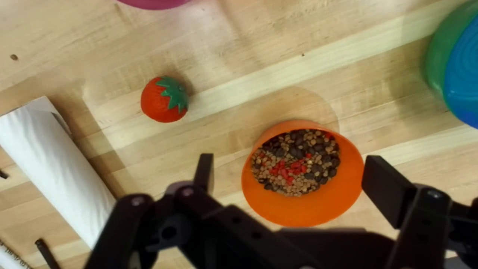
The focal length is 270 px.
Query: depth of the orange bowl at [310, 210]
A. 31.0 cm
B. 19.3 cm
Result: A
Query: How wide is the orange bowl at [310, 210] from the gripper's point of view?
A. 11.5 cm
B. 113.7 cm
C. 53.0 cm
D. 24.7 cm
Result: A
